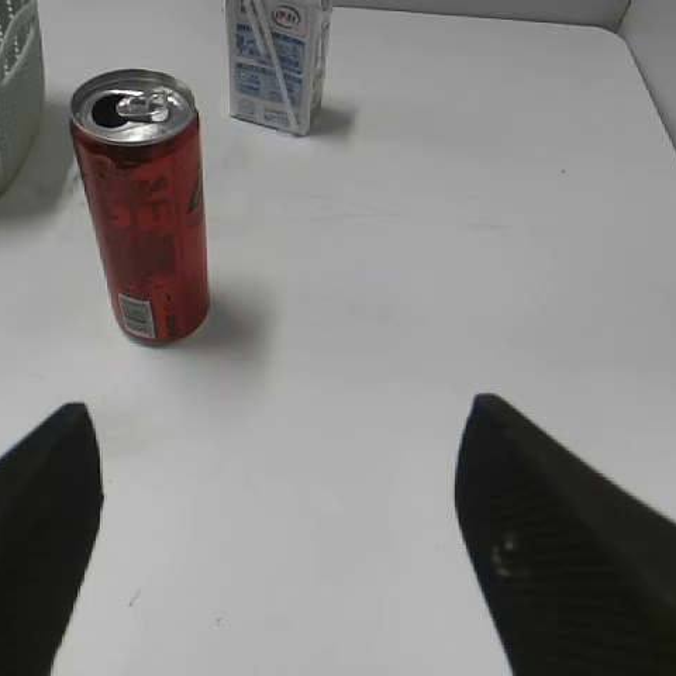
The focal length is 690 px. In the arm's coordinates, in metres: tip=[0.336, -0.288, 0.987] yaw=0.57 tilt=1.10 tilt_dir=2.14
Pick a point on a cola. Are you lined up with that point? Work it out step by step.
Cola: at (148, 211)
Spot straight below the gripper: below the picture
Gap right in the picture ≈ -0.056 m
Gap up in the picture ≈ 0.172 m
Picture right, in the arm's axes = (cos(yaw), sin(yaw)) = (cos(0.57), sin(0.57)) = (0.842, 0.540)
Picture up, in the arm's axes = (-sin(yaw), cos(yaw)) = (-0.540, 0.842)
Move = gap right · picture right + gap up · picture up = -0.056 · (0.842, 0.540) + 0.172 · (-0.540, 0.842) = (-0.140, 0.115) m
Target = tip + move = (0.336, -0.288) + (-0.140, 0.115) = (0.196, -0.173) m
Length of the move = √((-0.140)² + 0.115²) = 0.181 m
Lined up (within 0.02 m)? 0.181 ≥ 0.02, so no
